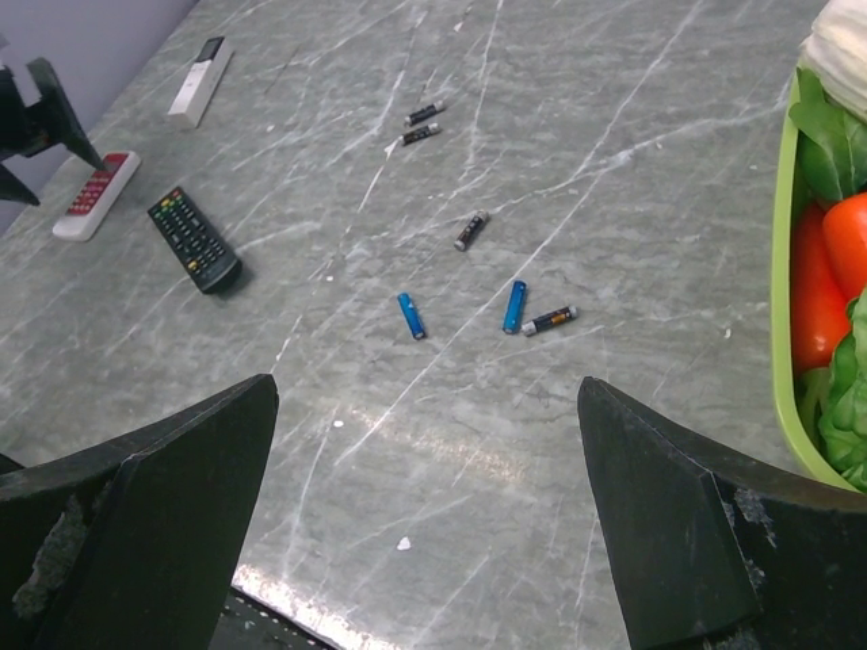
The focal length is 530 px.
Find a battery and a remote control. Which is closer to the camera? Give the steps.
Battery: at (519, 287), depth ≈ 42.1 cm
Remote control: at (76, 226), depth ≈ 62.3 cm
Depths: 42.1 < 62.3
Closer to the camera: battery
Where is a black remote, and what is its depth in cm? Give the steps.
Pixel: (206, 256)
Opposite edges: (177, 256), (213, 228)
Span in the image = √((213 - 177)² + (256 - 228)²) = 46 px
Real span ≈ 4.6 cm
Distance from the camera = focal length · real span / span in the image = 530 · 4.6 / 46 = 53.0 cm
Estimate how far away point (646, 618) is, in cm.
9.8
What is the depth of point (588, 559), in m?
0.325
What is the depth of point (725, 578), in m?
0.070
